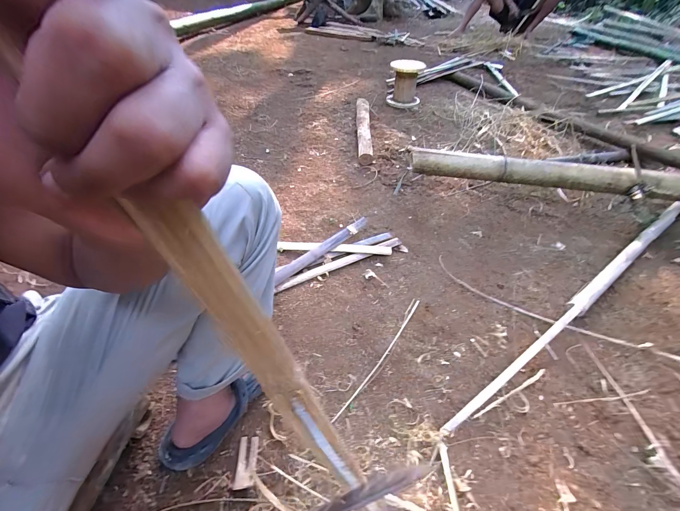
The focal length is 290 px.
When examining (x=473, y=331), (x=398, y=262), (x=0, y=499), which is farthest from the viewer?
(x=398, y=262)

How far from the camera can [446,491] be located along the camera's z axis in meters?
0.484

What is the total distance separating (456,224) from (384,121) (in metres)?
0.854

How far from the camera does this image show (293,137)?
1.440 m

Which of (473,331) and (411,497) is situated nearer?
(411,497)

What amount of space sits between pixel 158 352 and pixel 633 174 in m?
1.351

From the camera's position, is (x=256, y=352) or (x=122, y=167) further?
(x=256, y=352)

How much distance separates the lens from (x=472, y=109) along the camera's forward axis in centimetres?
165.7

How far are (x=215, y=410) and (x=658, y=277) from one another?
1.186 meters

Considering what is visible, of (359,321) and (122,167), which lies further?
(359,321)

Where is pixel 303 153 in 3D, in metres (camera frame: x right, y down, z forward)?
(-0.170, -0.467, 1.342)

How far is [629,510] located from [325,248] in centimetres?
77.9

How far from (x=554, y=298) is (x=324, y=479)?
715 millimetres

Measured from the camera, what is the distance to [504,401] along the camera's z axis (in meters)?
0.590

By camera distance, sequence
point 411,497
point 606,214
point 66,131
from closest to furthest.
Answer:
point 66,131 < point 411,497 < point 606,214

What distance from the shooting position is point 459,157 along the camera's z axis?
3.224 ft

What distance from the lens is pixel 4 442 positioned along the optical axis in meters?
0.280

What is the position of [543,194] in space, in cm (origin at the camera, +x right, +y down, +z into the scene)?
(79.5, -24.0, 114.0)

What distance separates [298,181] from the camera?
1173 millimetres

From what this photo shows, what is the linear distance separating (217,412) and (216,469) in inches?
4.33

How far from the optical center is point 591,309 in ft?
2.459

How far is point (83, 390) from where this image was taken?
1.056ft

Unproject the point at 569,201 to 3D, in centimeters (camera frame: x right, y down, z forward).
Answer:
(88.6, -20.6, 112.6)
